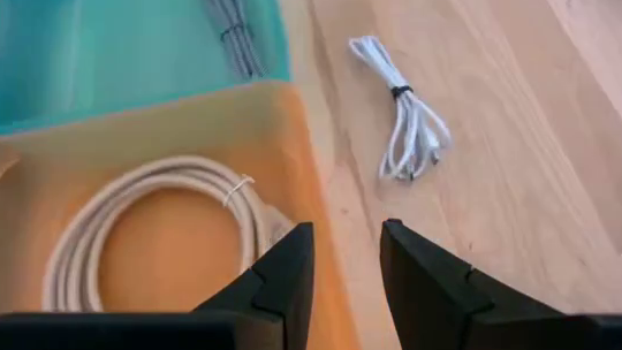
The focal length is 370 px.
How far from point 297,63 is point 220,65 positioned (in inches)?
2.41

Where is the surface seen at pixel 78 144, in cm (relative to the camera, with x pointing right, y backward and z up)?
(-15.0, -23.7, 2.0)

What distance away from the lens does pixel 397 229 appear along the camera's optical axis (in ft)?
0.317

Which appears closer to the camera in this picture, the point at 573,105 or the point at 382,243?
the point at 382,243

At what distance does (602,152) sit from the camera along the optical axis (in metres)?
0.247

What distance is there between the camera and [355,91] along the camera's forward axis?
27.6 cm

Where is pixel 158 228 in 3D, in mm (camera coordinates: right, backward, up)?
(-100, -243, -35)

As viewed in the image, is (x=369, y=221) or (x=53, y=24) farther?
(x=53, y=24)

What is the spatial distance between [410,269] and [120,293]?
209 millimetres

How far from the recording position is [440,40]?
290 mm

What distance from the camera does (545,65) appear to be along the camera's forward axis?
0.905 feet

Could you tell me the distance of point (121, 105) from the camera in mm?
276

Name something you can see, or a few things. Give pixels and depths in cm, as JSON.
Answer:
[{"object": "orange bin", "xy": [8, 180], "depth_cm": 23.2}]

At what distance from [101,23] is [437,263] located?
1.143 ft

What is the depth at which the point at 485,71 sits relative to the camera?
0.276m

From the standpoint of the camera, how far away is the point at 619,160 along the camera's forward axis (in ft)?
0.803

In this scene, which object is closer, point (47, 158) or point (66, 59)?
point (47, 158)
